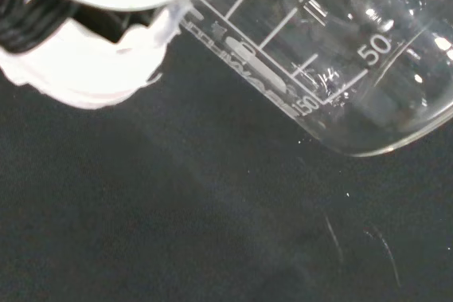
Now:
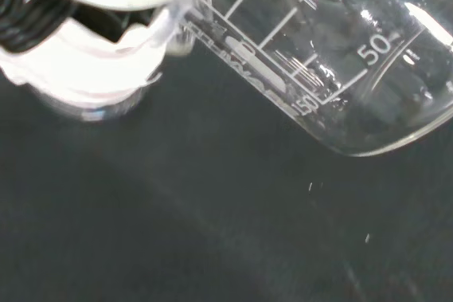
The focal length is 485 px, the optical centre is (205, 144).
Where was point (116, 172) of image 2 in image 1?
[115, 122]
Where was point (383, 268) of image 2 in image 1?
[359, 223]
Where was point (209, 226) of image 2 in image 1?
[203, 179]
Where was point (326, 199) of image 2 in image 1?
[312, 158]
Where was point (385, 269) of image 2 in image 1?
[361, 225]
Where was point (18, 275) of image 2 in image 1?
[20, 217]
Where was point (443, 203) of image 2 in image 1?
[418, 166]
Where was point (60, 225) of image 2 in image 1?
[61, 171]
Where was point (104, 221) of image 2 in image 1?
[103, 169]
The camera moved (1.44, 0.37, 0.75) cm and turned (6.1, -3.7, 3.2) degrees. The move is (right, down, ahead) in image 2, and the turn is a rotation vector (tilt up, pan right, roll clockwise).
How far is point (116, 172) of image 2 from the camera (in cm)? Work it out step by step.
Match in image 1: (115, 122)
Lens distortion: small
With the camera's turn undone = (115, 122) rotated by (-6.1, 3.7, -3.2) degrees = (147, 178)
Parallax in x = 147 - 116 = 31 px
Pixels from centre = 147 - 205 = -58 px
Depth = (focal length * move right - pixels from centre * move ahead) / parallax = (485 * 1.44 - (-58) * 0.75) / 31 = (698.4 - (-43.5)) / 31 = 741.9 / 31 = 23.9 cm
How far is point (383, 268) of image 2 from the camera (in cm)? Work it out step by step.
Match in image 1: (359, 223)
Lens distortion: small
With the camera's turn undone = (359, 223) rotated by (-6.1, 3.7, -3.2) degrees = (404, 270)
Parallax in x = 404 - 383 = 21 px
Pixels from centre = 404 - 205 = 199 px
Depth = (focal length * move right - pixels from centre * move ahead) / parallax = (485 * 1.44 - 199 * 0.75) / 21 = (698.4 - 149.25) / 21 = 549.15 / 21 = 26.1 cm
